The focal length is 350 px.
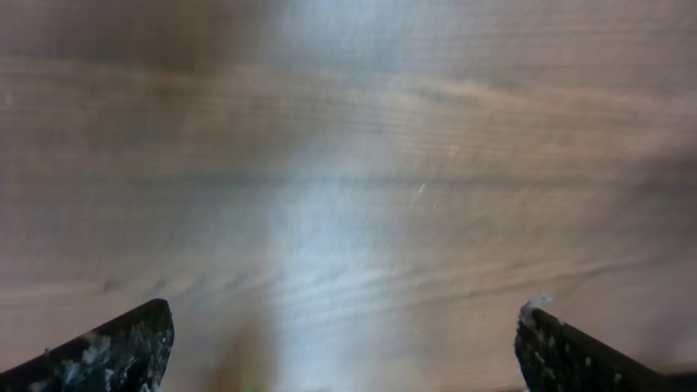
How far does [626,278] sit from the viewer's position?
1.237 ft

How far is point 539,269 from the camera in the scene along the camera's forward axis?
0.348m

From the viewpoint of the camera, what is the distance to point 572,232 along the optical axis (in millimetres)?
333

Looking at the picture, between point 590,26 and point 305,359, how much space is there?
369 millimetres

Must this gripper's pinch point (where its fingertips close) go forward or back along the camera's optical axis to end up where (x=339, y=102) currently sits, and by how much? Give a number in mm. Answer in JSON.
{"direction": "forward", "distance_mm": 144}

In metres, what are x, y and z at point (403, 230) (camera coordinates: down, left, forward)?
(0.028, -0.045, 0.298)

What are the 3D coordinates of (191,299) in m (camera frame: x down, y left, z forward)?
(0.086, 0.132, 0.294)

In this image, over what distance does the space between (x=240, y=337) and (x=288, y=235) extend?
118 millimetres

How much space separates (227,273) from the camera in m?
0.288

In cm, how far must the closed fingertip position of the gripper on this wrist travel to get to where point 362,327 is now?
26.5

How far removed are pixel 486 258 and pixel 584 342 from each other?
10.65 inches

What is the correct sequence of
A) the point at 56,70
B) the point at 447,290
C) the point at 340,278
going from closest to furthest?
the point at 56,70, the point at 340,278, the point at 447,290

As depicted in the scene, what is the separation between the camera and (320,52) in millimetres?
223

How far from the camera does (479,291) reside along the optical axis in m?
0.348

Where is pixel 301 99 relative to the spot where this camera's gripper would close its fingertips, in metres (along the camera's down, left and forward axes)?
(-0.098, 0.031, 0.139)

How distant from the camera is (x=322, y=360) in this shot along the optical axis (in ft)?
1.170

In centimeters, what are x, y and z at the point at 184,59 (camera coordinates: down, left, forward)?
(-8.3, 9.9, 21.2)

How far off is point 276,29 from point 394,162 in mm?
122

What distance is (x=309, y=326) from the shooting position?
33.1cm

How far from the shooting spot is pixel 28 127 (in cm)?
21.4

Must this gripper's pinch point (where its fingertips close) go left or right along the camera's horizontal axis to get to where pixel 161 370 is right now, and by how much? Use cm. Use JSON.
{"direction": "left", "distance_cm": 4.8}

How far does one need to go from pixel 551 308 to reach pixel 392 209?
235 millimetres

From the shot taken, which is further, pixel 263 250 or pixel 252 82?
pixel 263 250

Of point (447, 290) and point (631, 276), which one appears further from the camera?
point (631, 276)

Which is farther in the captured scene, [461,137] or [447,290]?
[447,290]

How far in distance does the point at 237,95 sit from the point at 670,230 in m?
0.428

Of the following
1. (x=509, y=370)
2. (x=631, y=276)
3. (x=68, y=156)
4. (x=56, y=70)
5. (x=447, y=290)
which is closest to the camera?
(x=56, y=70)
